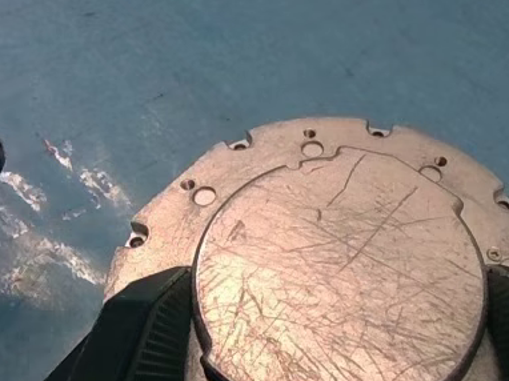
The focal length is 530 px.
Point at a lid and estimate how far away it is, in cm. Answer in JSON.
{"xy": [339, 292], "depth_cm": 9.7}
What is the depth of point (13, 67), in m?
0.19
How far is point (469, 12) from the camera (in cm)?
23.6
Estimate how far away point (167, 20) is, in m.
0.21
